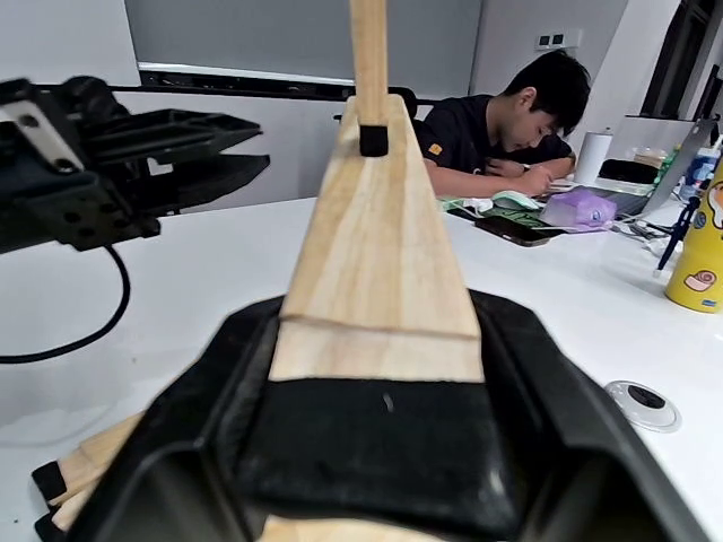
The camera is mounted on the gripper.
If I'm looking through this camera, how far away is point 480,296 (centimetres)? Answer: 8.0 cm
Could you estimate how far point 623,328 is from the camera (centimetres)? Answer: 41.0 cm
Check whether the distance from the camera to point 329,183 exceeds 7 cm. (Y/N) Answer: Y
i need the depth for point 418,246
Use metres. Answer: 0.089 m
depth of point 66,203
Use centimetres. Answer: 14.4 cm
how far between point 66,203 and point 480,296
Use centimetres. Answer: 17.0 cm
